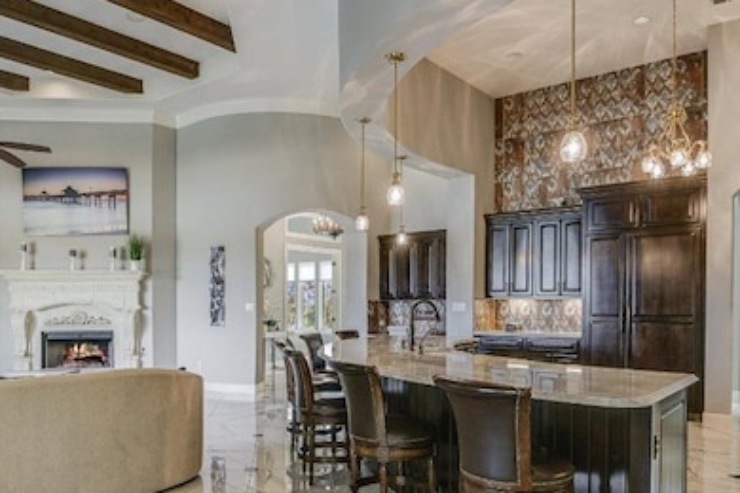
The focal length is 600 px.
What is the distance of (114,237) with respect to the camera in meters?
8.58

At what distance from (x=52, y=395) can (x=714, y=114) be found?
6753 mm

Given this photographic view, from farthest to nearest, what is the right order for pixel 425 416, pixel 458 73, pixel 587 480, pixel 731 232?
pixel 458 73, pixel 731 232, pixel 425 416, pixel 587 480

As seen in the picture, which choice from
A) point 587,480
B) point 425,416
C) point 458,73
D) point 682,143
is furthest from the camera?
point 458,73

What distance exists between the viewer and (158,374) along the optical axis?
13.2 ft

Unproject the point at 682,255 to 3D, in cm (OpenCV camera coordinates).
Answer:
(328, 12, 655)

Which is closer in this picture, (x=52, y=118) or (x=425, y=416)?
(x=425, y=416)

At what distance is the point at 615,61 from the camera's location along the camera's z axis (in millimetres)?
7405

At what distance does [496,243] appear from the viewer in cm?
802

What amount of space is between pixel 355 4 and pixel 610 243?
4155 millimetres

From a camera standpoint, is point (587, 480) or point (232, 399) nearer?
point (587, 480)

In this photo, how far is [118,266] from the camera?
837 cm

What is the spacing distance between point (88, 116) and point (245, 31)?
3.66 meters

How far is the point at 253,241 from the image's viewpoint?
8364 millimetres

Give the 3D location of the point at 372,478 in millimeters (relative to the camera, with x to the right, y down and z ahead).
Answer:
(15, 1472, 3693)

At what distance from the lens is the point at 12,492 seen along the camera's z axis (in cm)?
335

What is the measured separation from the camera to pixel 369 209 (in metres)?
9.30

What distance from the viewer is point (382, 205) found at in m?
9.63

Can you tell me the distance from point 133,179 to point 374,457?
265 inches

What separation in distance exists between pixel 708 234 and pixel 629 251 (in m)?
0.77

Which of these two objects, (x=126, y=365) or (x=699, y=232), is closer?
(x=699, y=232)

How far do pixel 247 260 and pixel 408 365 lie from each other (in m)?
5.07

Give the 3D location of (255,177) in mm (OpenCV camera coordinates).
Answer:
(-1609, -937, 8490)
